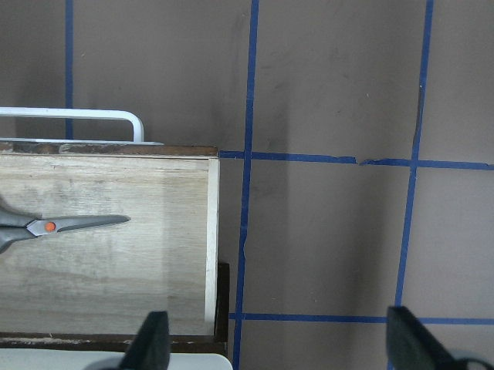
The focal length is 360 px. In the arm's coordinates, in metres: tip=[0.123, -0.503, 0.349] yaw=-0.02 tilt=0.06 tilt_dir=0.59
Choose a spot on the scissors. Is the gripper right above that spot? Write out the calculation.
Scissors: at (18, 227)
Spot straight below the gripper: (248, 209)
Offset right in the image ≈ -0.247 m
Offset up in the image ≈ 0.005 m, ignoring height (the point only appears below the landing spot because of the viewpoint)
Image right, in the arm's axes = (cos(yaw), sin(yaw)) = (cos(-0.02), sin(-0.02)) = (1.000, -0.020)
Image up, in the arm's axes = (-sin(yaw), cos(yaw)) = (0.020, 1.000)
Move = offset right · image right + offset up · image up = -0.247 · (1.000, -0.020) + 0.005 · (0.020, 1.000) = (-0.247, 0.010) m
New position = tip + move = (0.123, -0.503) + (-0.247, 0.010) = (-0.124, -0.493) m
Length of the move = √((-0.247)² + 0.010²) = 0.247 m
Lined up (within 0.02 m)? 0.247 ≥ 0.02, so no
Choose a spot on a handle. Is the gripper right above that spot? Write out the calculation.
Handle: at (5, 111)
Spot straight below the gripper: (248, 209)
Offset right in the image ≈ -0.234 m
Offset up in the image ≈ 0.122 m
Image right, in the arm's axes = (cos(yaw), sin(yaw)) = (cos(-0.02), sin(-0.02)) = (1.000, -0.020)
Image up, in the arm's axes = (-sin(yaw), cos(yaw)) = (0.020, 1.000)
Move = offset right · image right + offset up · image up = -0.234 · (1.000, -0.020) + 0.122 · (0.020, 1.000) = (-0.232, 0.127) m
New position = tip + move = (0.123, -0.503) + (-0.232, 0.127) = (-0.109, -0.376) m
Length of the move = √((-0.232)² + 0.127²) = 0.264 m
Lined up (within 0.02 m)? 0.264 ≥ 0.02, so no
